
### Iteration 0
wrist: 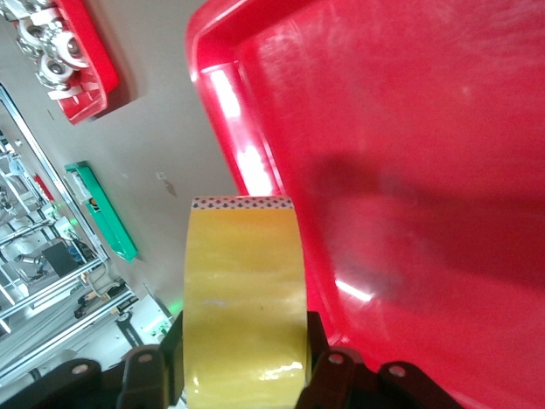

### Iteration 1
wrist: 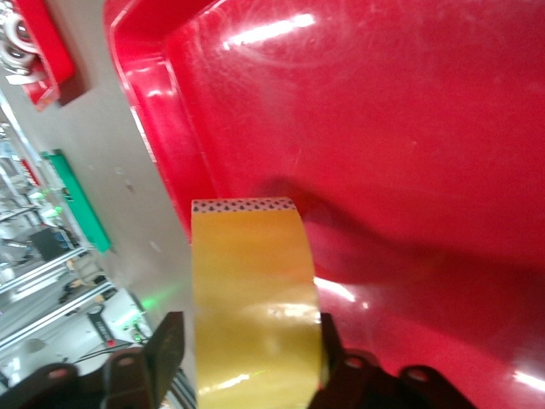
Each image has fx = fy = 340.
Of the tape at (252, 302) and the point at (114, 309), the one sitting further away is the point at (114, 309).
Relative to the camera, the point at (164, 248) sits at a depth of 20 in.
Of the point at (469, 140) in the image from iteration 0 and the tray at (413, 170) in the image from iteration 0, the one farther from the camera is the tray at (413, 170) in the image from iteration 0.
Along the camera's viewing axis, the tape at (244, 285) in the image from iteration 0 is 5 in out.
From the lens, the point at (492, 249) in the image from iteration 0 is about 7 in away.
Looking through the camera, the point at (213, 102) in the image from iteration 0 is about 10 in away.
